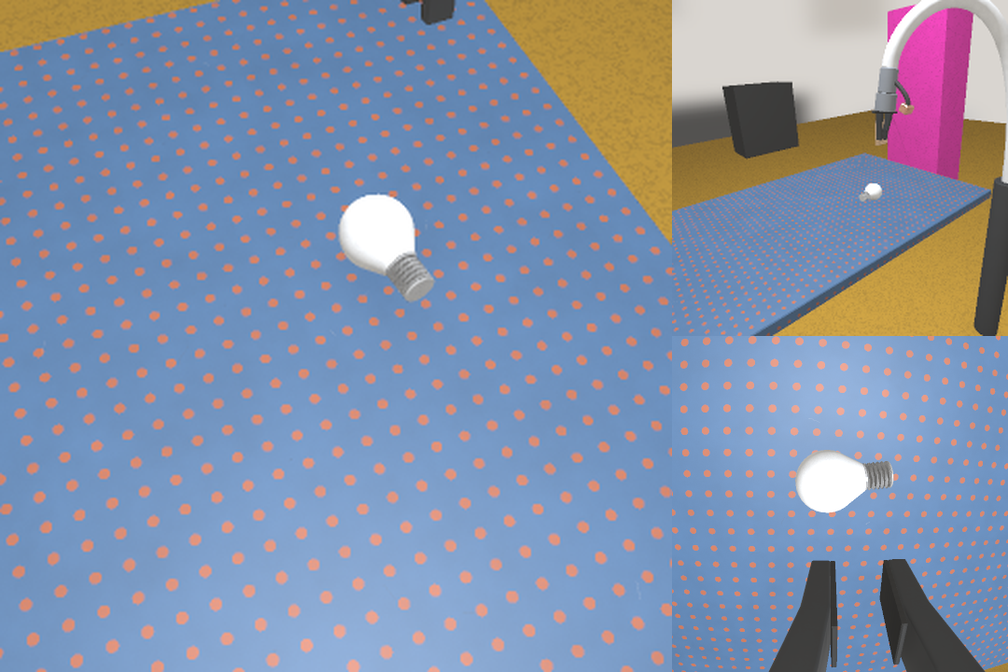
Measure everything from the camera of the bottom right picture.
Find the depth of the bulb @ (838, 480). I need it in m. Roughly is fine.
That's 0.25 metres.

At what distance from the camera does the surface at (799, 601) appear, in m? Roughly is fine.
Looks like 0.36 metres.

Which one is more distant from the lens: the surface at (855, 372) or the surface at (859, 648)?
Looks like the surface at (859, 648).

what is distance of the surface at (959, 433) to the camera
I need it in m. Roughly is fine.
The depth is 0.31 metres.

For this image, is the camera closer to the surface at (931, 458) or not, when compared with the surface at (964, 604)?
Yep

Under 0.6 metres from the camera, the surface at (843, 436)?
Yep

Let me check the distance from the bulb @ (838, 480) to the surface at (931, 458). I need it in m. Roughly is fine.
Roughly 0.12 metres in a straight line.

